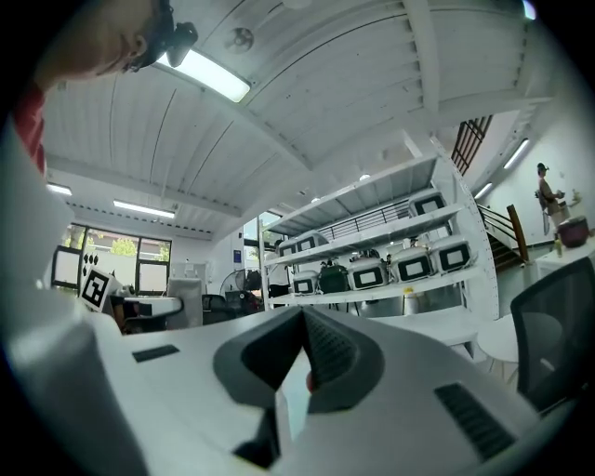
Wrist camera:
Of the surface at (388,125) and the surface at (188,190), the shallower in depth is the surface at (388,125).
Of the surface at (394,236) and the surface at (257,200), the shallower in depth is the surface at (394,236).
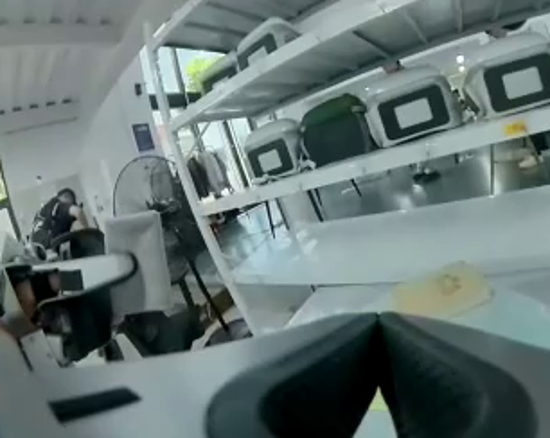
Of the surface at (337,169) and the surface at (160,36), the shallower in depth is the surface at (337,169).
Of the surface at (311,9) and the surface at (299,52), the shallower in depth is the surface at (299,52).
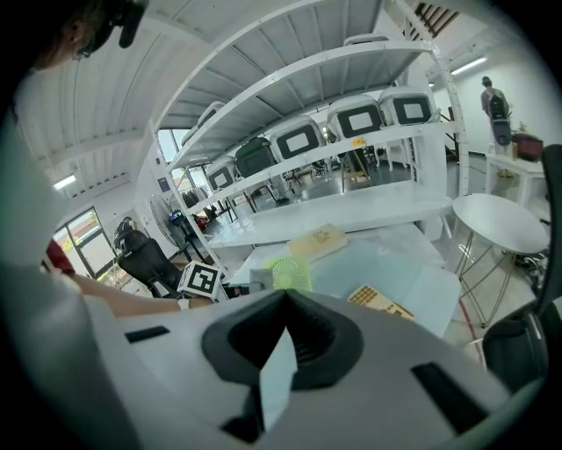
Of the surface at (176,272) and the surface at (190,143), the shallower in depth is the surface at (190,143).
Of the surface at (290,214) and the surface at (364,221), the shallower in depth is the surface at (364,221).
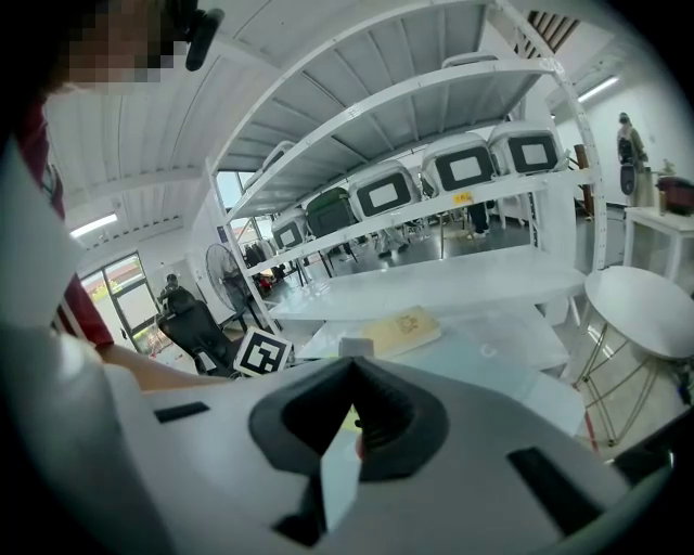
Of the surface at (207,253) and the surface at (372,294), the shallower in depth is the surface at (372,294).
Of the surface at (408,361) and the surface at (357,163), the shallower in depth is the surface at (408,361).
